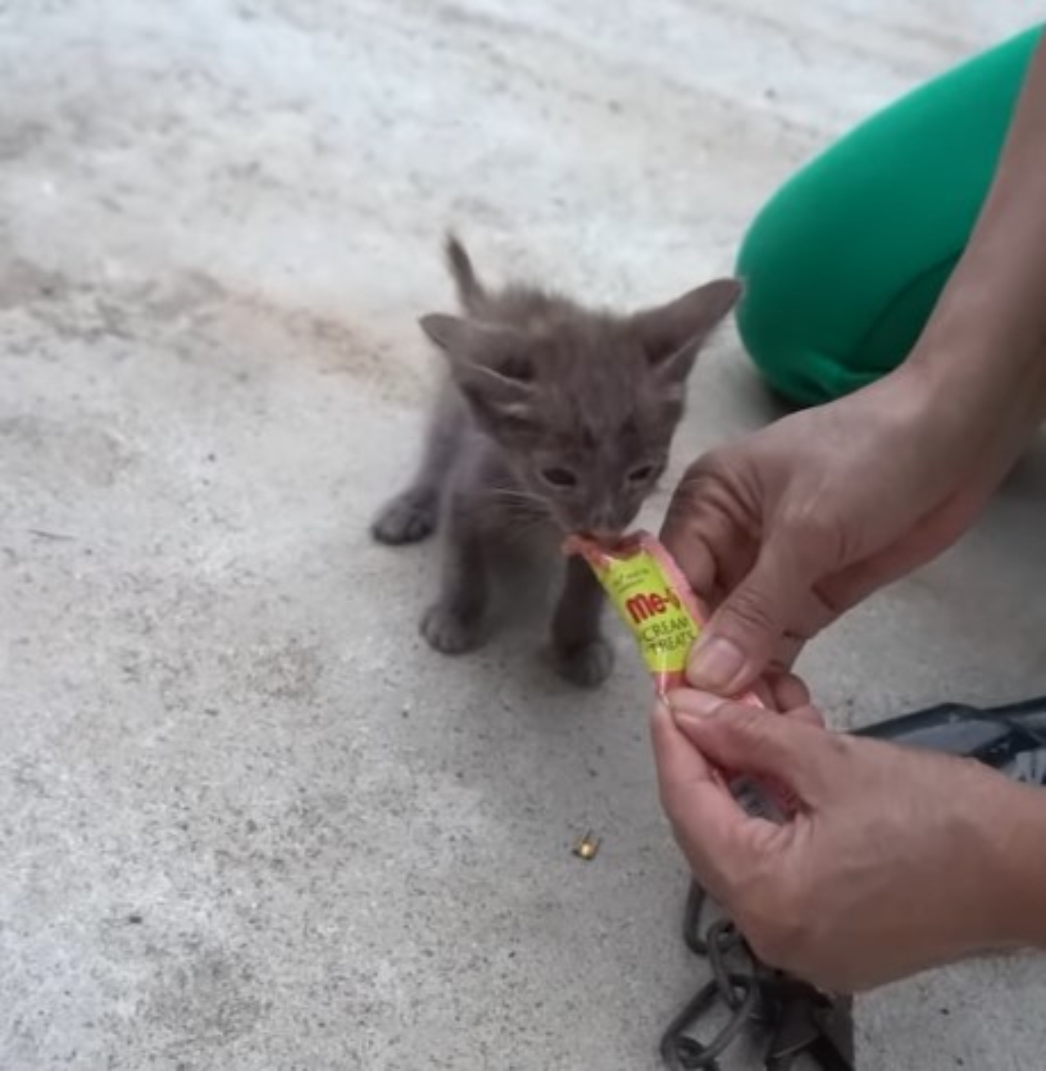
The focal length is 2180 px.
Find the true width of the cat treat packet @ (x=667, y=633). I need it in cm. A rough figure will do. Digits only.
2
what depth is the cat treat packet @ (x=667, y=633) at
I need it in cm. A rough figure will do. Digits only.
59
